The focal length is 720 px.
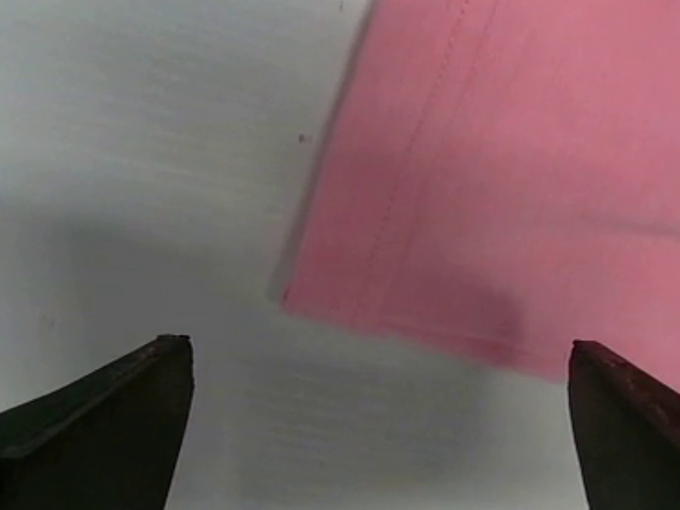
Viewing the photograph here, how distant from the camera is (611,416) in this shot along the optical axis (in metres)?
0.11

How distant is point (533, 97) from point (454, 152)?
2.1 cm

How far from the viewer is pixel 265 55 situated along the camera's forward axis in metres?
0.15

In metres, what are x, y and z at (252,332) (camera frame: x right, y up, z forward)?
(-0.021, -0.019, 0.175)

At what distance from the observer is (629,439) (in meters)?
0.10

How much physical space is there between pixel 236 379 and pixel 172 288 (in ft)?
0.09

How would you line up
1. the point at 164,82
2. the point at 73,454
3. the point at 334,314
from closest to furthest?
the point at 73,454
the point at 164,82
the point at 334,314

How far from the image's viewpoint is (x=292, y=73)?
0.503 feet

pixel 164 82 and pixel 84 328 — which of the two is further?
pixel 84 328

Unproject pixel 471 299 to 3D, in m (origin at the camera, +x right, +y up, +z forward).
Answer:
(0.032, -0.011, 0.173)

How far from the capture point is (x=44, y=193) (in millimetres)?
162

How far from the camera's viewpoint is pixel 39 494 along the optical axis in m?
0.09

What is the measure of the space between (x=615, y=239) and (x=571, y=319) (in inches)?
0.90

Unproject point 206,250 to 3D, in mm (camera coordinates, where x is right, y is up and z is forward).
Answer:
(-30, 1, 167)

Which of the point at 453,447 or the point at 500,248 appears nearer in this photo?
the point at 500,248

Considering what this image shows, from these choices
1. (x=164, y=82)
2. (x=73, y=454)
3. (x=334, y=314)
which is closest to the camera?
(x=73, y=454)

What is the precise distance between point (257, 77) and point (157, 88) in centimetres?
2.1

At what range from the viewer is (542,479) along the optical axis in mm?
193

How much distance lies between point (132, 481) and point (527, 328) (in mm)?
100

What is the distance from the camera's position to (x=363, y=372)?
0.590ft

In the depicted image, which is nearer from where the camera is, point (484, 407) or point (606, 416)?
point (606, 416)

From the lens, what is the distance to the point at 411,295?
172 millimetres
